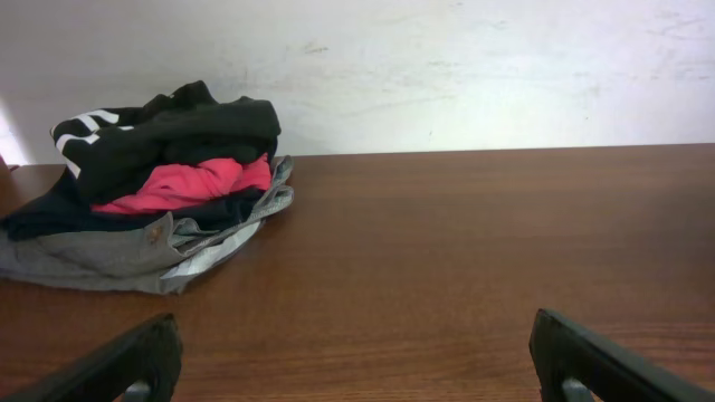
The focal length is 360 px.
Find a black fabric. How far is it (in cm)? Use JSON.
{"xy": [187, 130], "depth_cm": 37.0}
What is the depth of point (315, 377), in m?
0.267
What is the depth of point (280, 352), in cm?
28.6
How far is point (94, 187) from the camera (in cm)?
35.9
